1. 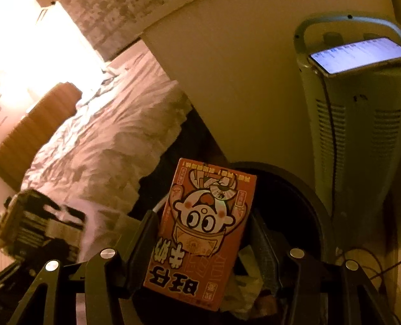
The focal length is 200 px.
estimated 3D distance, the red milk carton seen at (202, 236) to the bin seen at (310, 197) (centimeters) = 16
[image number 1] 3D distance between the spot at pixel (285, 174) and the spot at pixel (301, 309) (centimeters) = 22
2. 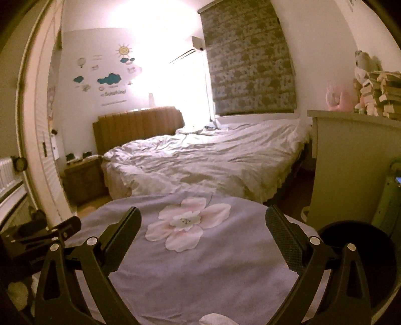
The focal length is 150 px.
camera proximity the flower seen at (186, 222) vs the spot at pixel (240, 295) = spot at pixel (240, 295)
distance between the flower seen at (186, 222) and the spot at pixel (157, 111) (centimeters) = 254
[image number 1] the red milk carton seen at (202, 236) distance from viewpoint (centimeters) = 11
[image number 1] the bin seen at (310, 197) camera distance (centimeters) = 21
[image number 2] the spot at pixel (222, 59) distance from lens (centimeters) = 183
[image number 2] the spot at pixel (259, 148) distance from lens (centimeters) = 112
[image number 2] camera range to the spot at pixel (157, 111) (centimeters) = 248
